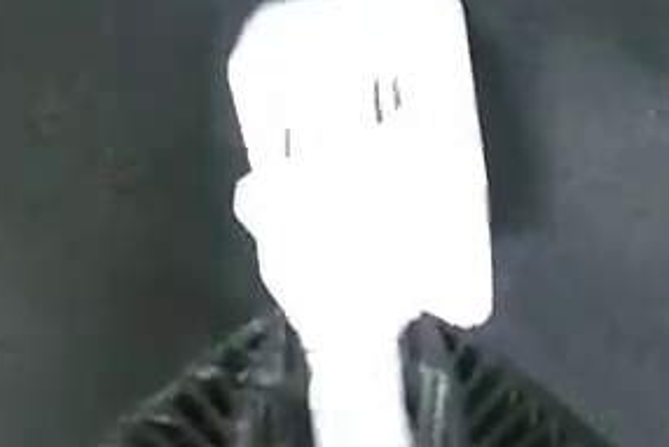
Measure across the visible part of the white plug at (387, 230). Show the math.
True span ≈ 3.1 cm
Edges: (257, 249), (487, 217)
Span in the image = sqrt((487 - 257)^2 + (249 - 217)^2) = 232 px
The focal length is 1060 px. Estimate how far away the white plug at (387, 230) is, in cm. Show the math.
Depth = focal length * true span / span in the image = 1060 * 3.1 / 232 = 14.2 cm
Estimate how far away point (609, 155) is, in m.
0.162
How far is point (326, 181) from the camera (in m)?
0.130
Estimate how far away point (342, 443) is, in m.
0.128
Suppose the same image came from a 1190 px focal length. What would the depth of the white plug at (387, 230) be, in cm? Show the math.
Depth = focal length * true span / span in the image = 1190 * 3.1 / 232 = 15.9 cm
